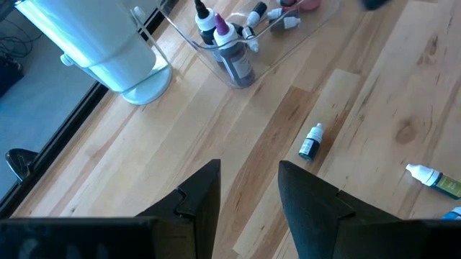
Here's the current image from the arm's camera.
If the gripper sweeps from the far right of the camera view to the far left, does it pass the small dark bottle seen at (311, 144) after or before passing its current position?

Before

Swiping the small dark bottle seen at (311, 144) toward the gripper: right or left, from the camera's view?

Left

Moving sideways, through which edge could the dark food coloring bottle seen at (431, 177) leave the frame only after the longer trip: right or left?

Left

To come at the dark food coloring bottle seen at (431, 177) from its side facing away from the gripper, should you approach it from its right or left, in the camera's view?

Right

